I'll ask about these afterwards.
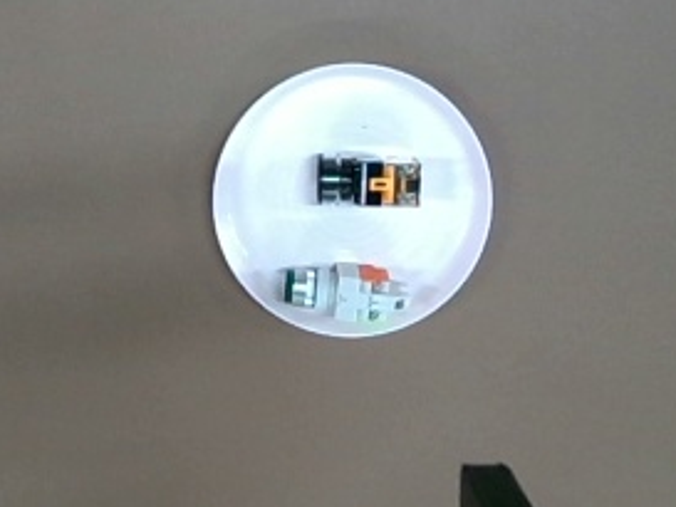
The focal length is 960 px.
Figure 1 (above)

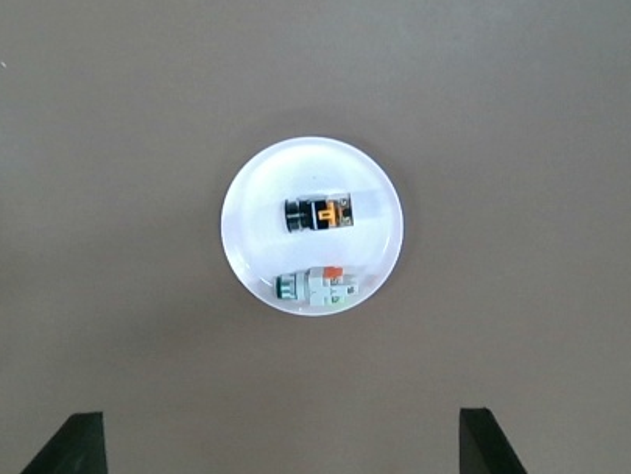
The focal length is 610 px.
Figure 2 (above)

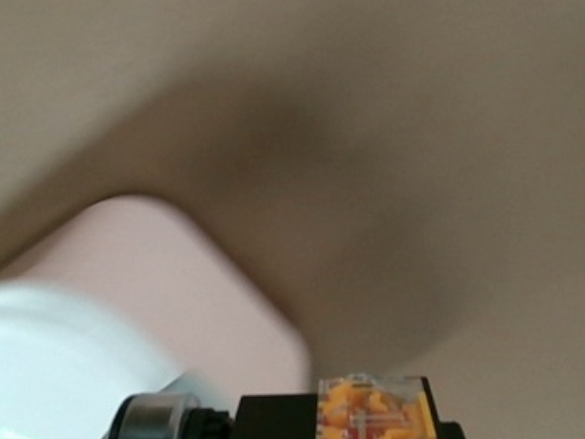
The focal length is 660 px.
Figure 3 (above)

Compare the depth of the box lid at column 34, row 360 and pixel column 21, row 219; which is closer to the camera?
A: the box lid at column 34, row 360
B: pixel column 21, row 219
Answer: A
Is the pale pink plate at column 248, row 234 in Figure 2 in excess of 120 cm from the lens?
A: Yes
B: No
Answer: B
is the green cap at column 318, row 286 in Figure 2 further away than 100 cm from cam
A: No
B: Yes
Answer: A
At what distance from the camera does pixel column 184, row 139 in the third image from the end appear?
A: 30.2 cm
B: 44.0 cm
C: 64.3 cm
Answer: C
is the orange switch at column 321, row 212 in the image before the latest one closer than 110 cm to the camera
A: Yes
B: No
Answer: A
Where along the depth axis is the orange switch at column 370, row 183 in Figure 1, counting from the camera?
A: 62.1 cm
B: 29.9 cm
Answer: A
